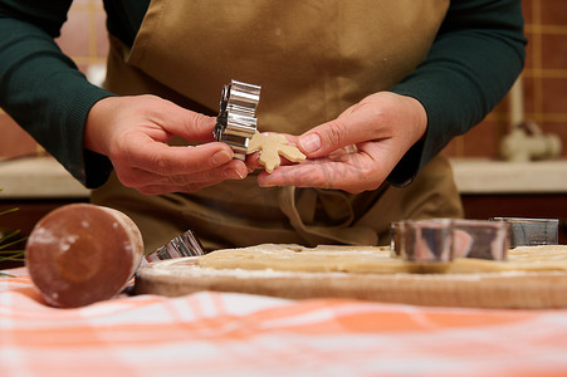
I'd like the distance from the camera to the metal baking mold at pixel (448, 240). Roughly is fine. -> 54 cm, roughly.
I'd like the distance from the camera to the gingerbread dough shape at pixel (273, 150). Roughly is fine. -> 68 cm, roughly.
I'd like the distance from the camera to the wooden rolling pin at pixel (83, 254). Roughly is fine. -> 54 cm, roughly.
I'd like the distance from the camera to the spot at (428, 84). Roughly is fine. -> 78 cm, roughly.
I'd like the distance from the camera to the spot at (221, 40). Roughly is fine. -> 77 cm, roughly.
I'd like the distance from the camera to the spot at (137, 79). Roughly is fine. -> 83 cm, roughly.
